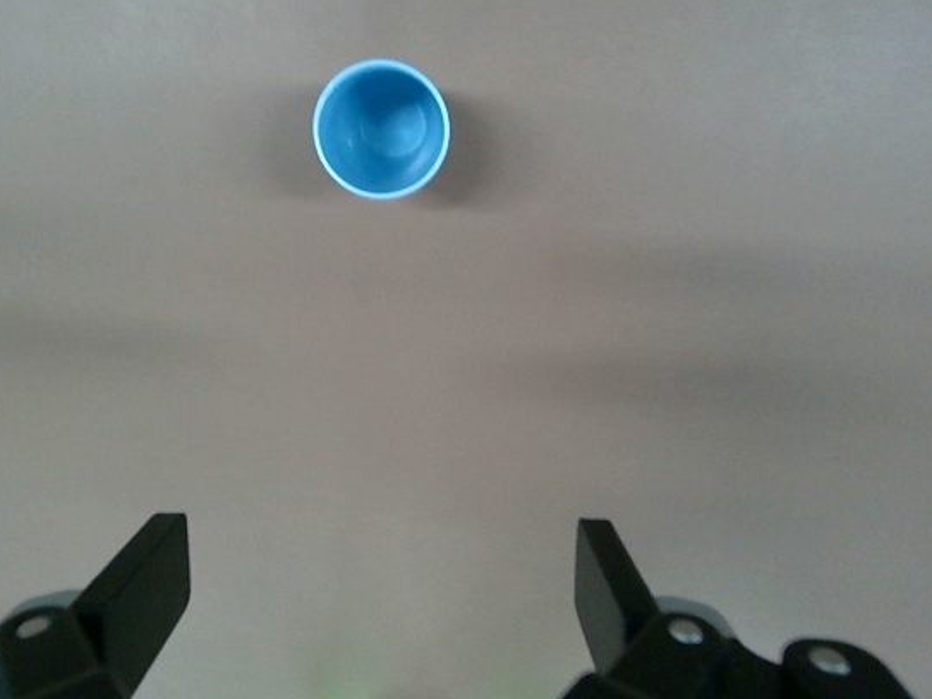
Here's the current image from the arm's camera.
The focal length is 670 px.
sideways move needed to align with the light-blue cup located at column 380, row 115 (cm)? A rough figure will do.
Around 2 centimeters left.
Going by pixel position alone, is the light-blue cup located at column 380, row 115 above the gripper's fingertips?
Yes.
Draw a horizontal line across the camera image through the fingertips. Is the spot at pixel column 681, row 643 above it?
No.
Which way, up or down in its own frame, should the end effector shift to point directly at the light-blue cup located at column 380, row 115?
The gripper should go up.
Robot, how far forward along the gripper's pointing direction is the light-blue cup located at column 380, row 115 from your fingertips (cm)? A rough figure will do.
32 centimeters in the pointing direction.
